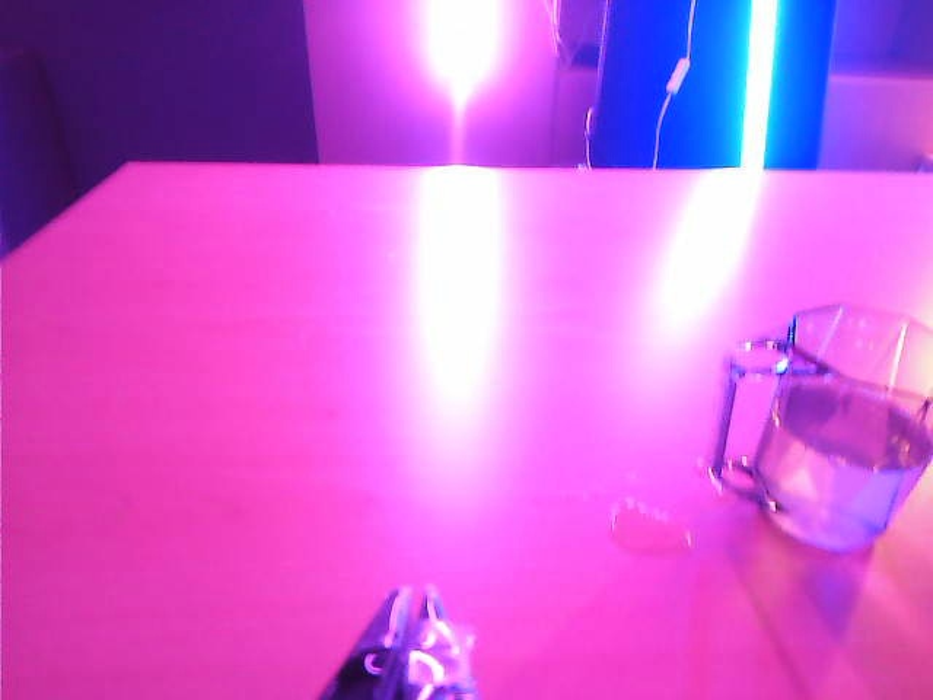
**Question:** I need to know whether the mug @ column 838, row 429 is less than 130 millimeters from the hand's fingertips.
a: Yes
b: No
**Answer:** b

